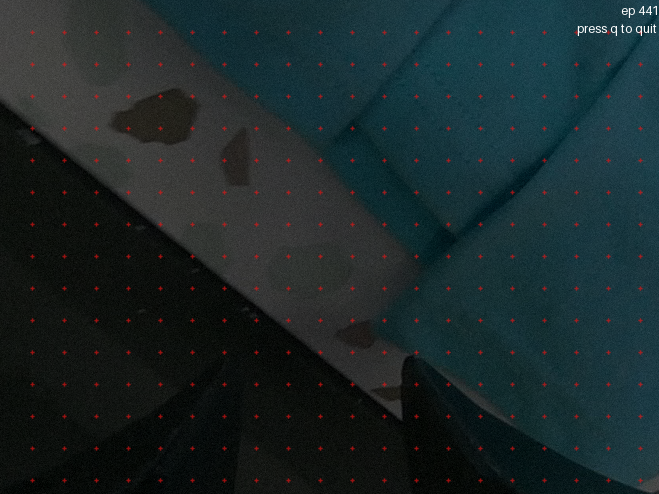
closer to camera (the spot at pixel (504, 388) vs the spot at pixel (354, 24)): the spot at pixel (354, 24)
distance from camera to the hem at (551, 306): 15.1 cm
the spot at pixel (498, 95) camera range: 13.2 cm
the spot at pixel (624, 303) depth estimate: 14.9 cm
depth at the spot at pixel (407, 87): 13.2 cm
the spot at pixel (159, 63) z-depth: 13.7 cm
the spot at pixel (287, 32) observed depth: 12.9 cm
